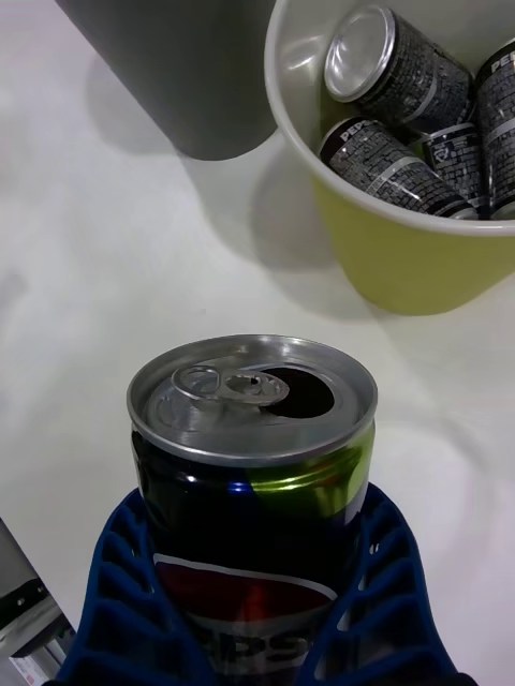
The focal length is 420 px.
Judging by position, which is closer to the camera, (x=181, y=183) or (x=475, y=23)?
(x=475, y=23)

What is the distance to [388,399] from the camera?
379 millimetres

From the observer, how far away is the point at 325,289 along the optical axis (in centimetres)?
41.1

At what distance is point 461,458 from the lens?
14.03 inches

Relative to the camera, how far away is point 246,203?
1.473ft

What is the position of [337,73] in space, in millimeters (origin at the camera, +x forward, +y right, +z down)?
(256, 52, -168)

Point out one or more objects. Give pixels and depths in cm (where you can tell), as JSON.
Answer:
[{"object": "green bin", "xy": [396, 248], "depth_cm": 22.3}, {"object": "can", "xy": [254, 482]}]

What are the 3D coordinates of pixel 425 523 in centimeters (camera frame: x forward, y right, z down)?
(35.2, 14.5, 15.0)

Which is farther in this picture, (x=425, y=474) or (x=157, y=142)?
(x=157, y=142)

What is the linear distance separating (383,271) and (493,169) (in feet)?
0.283

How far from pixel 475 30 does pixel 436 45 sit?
0.102ft

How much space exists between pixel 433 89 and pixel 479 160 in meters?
0.053

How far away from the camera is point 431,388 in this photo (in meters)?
0.372

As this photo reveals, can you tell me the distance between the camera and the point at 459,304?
0.362 meters

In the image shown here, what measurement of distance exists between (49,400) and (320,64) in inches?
15.83

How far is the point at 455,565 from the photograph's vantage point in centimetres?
34.1

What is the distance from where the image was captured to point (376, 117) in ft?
0.869

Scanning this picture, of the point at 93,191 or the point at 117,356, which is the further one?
the point at 93,191
